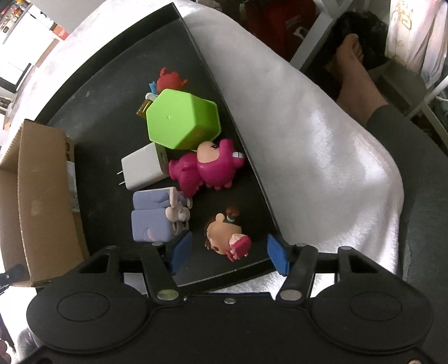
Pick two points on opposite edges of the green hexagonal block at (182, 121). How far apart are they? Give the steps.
Actual size ≈ 4.2 cm
Endpoints: (176, 149), (190, 93)
Size in pixels = √((190 - 176)² + (149 - 93)²) = 58 px
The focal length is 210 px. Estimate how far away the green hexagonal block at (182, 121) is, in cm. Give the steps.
Distance = focal length · actual size / size in pixels = 210 · 4.2 / 58 = 15.2 cm
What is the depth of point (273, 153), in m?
0.167
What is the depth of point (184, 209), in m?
0.171
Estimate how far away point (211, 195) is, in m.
0.178
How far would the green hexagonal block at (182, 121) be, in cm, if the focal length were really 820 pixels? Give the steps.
Distance = focal length · actual size / size in pixels = 820 · 4.2 / 58 = 59.4 cm
